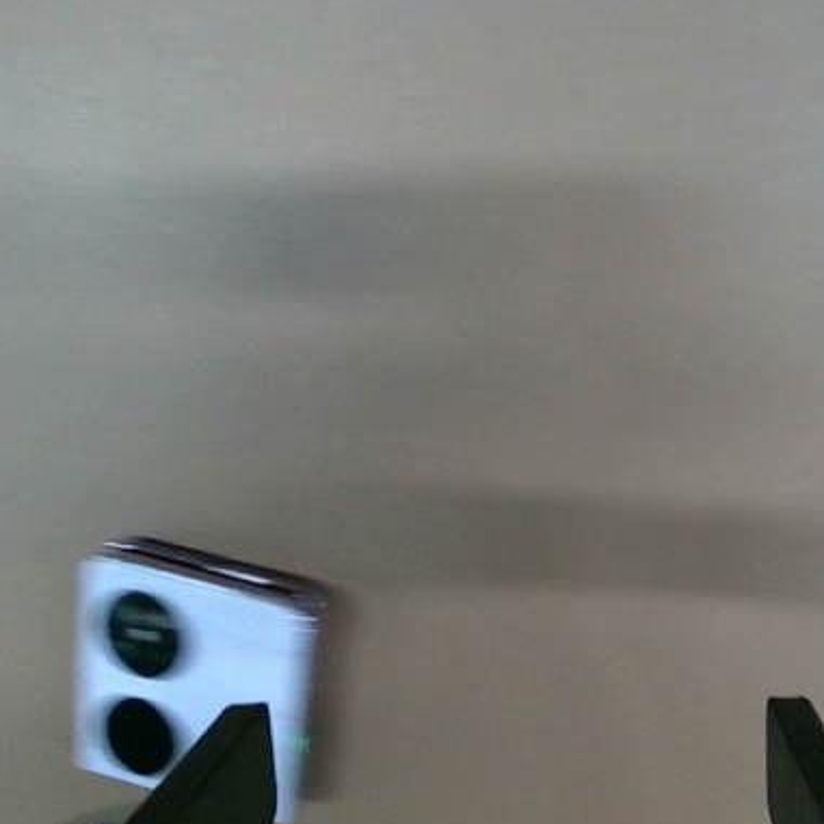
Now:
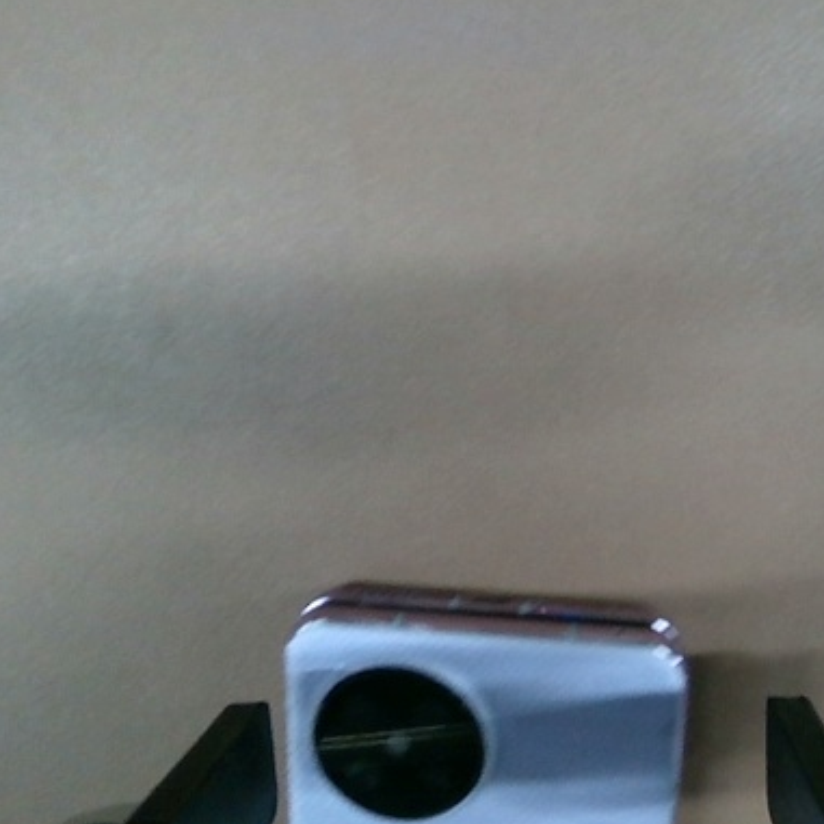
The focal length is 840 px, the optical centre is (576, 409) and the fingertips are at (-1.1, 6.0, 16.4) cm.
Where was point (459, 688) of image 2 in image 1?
[180, 610]
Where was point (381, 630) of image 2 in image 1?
[143, 568]
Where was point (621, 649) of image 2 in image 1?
[272, 605]
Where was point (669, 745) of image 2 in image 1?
[293, 664]
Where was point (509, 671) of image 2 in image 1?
[208, 606]
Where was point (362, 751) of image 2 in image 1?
[124, 635]
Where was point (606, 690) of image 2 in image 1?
[261, 627]
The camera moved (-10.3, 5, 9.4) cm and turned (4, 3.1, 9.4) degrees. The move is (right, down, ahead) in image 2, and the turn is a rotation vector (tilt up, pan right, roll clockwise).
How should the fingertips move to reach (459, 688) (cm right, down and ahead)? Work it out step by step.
In image 1: (180, 610)
Lens distortion: small
Corrected for the turn = (180, 610) rotated by (-4, -3.1, -9.4) degrees = (159, 749)
Disparity in x = 159 - 459 = -300 px
Pixels from centre = 159 - 576 = -417 px
Depth = (focal length * move right - pixels from centre * move ahead) / disparity = (840 * (-10.3) - (-417) * 9.4) / (-300) = (-8652 - (-3919.8)) / (-300) = -4732.2 / (-300) = 15.8 cm
Right of the camera = (x - centre x) * depth / focal length = (459 - 576) * 15.8 / 840 = -2.2 cm
Down from the camera = (y - centre y) * depth / focal length = (688 - 409) * 15.8 / 840 = 5.2 cm
Offset = (right, down, depth) - fingertips = (-2.2, 5.2, 15.8) - (-1.1, 6.0, 16.4) = (-1.1, -0.8, -0.6) cm
Between the fingers? yes
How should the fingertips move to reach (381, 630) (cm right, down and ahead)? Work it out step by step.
In image 1: (143, 568)
Lens distortion: small
Corrected for the turn = (143, 568) rotated by (-4, -3.1, -9.4) degrees = (114, 711)
Disparity in x = 114 - 381 = -267 px
Pixels from centre = 114 - 576 = -462 px
Depth = (focal length * move right - pixels from centre * move ahead) / disparity = (840 * (-10.3) - (-462) * 9.4) / (-267) = (-8652 - (-4342.8)) / (-267) = -4309.2 / (-267) = 16.1 cm
Right of the camera = (x - centre x) * depth / focal length = (381 - 576) * 16.1 / 840 = -3.7 cm
Down from the camera = (y - centre y) * depth / focal length = (630 - 409) * 16.1 / 840 = 4.2 cm
Offset = (right, down, depth) - fingertips = (-3.7, 4.2, 16.1) - (-1.1, 6.0, 16.4) = (-2.6, -1.8, -0.3) cm
Between the fingers? maybe
